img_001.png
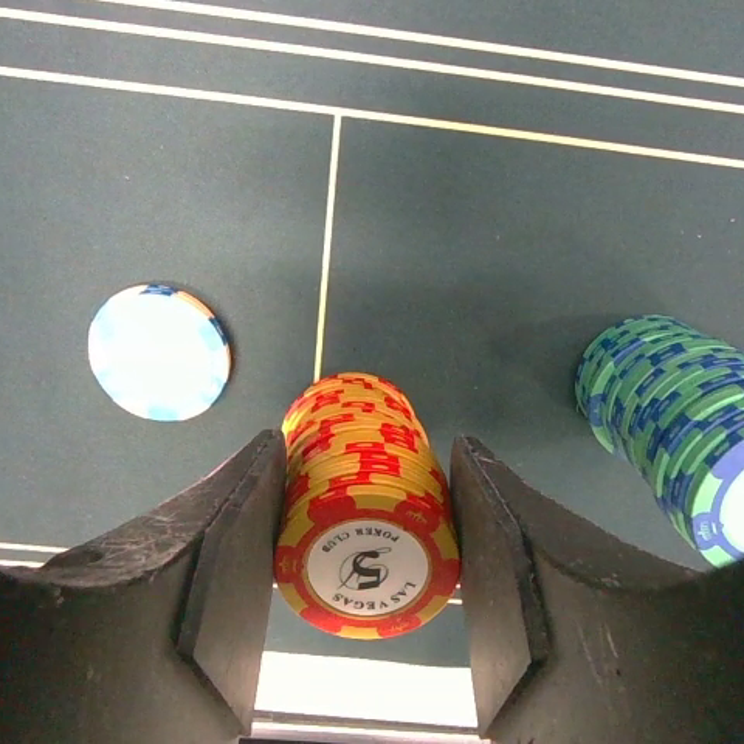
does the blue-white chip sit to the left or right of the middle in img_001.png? Left
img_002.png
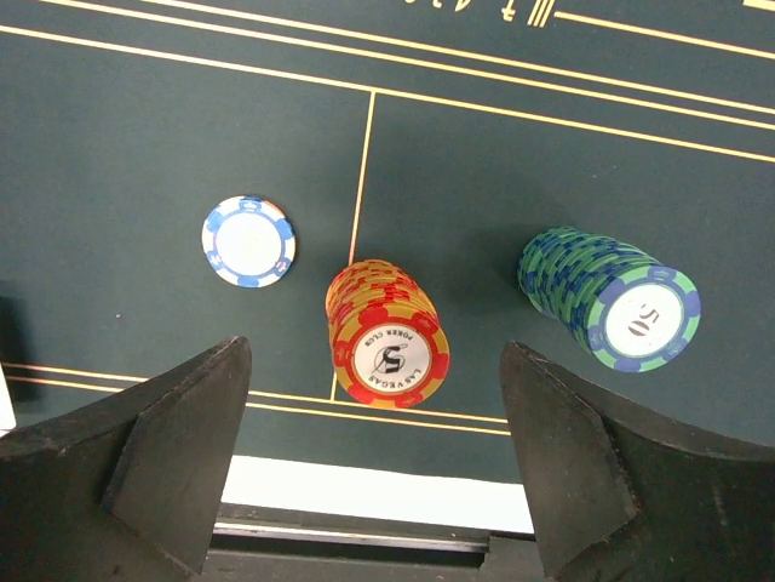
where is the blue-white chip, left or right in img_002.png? Left
